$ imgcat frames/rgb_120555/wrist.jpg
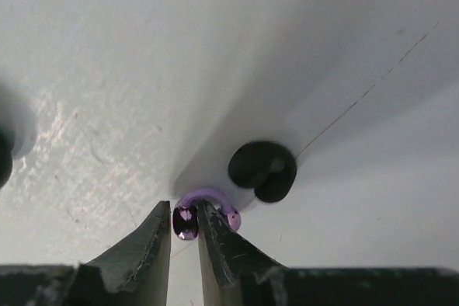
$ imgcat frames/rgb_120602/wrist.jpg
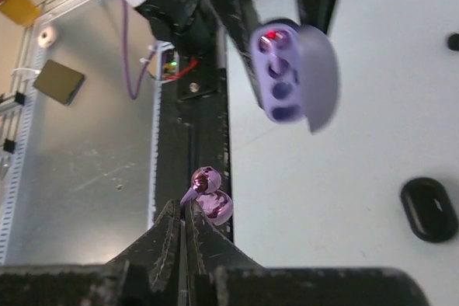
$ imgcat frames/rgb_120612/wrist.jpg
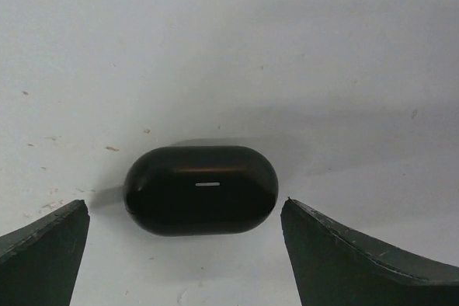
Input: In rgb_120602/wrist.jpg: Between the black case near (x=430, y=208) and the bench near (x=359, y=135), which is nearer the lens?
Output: The black case.
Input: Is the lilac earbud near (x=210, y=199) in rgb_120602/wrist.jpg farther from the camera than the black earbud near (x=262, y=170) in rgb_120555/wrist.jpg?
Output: Yep.
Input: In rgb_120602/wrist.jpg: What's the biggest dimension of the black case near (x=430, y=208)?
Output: 0.06 meters.
